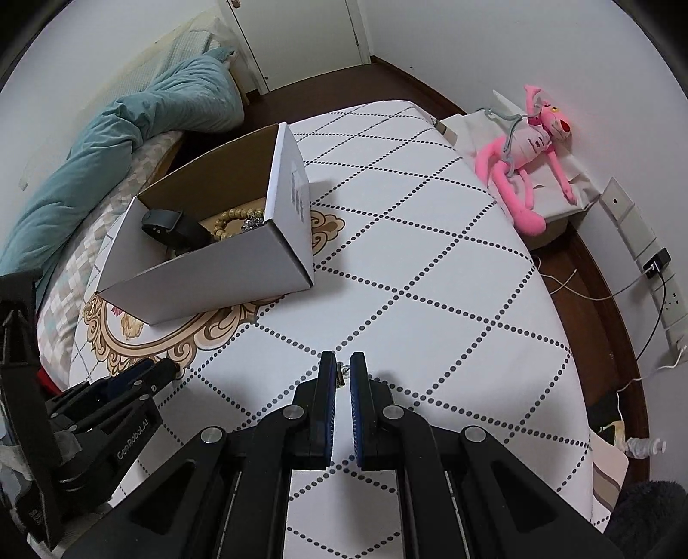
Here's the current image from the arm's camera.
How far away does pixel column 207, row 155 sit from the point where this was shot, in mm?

189 mm

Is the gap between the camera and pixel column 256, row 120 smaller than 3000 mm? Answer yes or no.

yes

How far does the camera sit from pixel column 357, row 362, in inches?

4.2 in

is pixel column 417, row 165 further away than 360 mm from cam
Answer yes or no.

no

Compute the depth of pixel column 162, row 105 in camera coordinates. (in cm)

49.8 cm

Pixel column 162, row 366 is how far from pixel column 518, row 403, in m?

0.244 m

